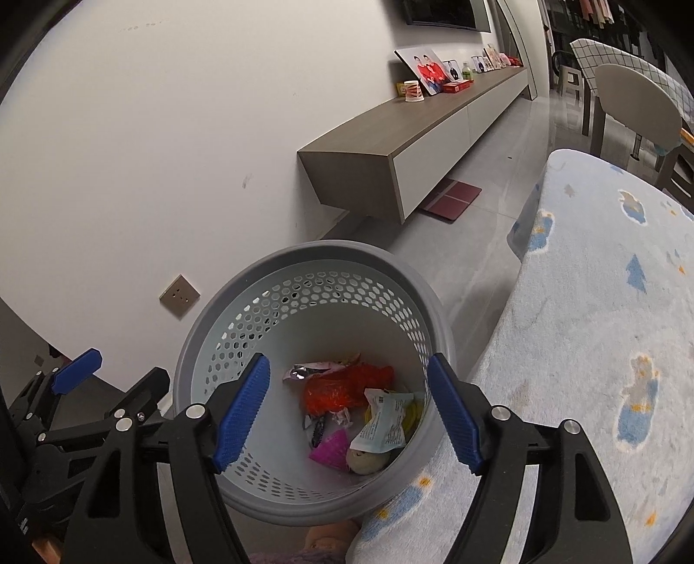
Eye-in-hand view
- true distance pixel (433, 176) to the white snack packet at (384, 419) (cm): 66.5
- 3D dist pixel (404, 304) to pixel (164, 319) (cm): 63.5
- lens-to-pixel (164, 319) distance (cm): 57.9
- the white snack packet at (384, 419) depth from viewpoint (cm): 34.2
- pixel (447, 498) camera depth (cm): 12.5
- pixel (232, 90) depth estimate (cm): 46.2
- depth gap pixel (231, 319) vs pixel (404, 304) (cm): 4.8
- front-most of pixel (352, 224), pixel (433, 176): pixel (433, 176)
